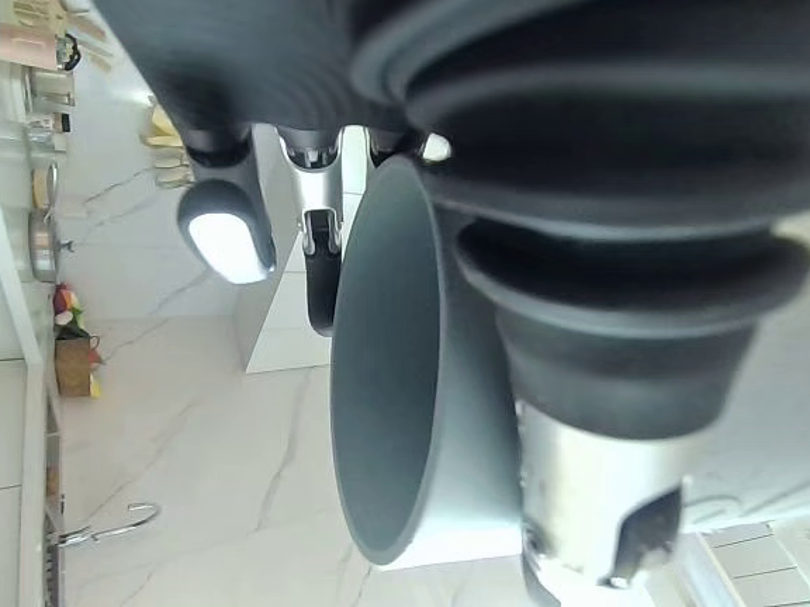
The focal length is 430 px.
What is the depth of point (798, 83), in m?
0.05
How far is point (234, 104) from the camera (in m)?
0.08
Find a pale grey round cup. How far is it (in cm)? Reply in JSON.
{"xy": [447, 512], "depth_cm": 8.7}
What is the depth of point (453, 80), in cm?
5.7
